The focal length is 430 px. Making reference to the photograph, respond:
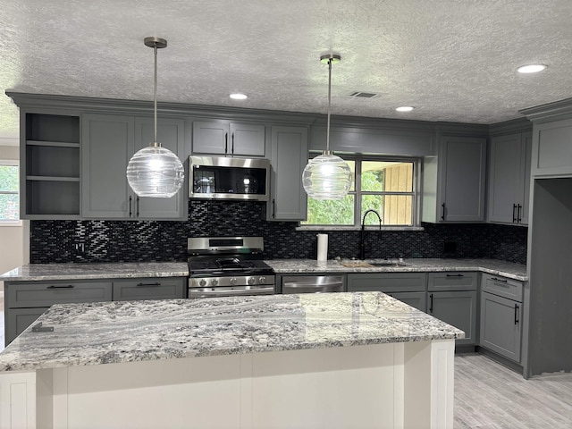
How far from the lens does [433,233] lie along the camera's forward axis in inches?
197

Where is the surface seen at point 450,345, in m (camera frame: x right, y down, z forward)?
(0.79, 0.63, 2.07)

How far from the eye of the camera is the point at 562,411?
3225mm

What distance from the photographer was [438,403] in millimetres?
2070

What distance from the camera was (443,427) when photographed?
207cm

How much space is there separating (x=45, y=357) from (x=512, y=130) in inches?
177

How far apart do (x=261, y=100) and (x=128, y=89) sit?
108 centimetres

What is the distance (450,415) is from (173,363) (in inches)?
52.9

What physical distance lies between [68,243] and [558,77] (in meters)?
4.23

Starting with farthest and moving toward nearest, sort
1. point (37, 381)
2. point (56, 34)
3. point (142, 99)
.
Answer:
point (142, 99)
point (56, 34)
point (37, 381)

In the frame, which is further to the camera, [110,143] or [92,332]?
[110,143]

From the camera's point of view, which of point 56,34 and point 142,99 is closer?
point 56,34

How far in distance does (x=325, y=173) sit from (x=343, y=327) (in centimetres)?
81

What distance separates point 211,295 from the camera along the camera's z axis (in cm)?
376

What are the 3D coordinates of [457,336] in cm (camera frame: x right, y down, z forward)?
(81, 58, 204)

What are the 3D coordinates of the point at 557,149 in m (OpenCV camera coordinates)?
(2.29, -0.55, 3.65)

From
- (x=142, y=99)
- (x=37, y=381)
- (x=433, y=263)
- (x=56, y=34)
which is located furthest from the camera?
(x=433, y=263)

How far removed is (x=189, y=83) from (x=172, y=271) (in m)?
1.58

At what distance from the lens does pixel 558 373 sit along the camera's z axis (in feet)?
13.0

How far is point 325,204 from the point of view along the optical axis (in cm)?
480

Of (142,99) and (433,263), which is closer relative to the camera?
(142,99)

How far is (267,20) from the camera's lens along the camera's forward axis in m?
2.04

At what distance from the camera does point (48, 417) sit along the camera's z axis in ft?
6.13
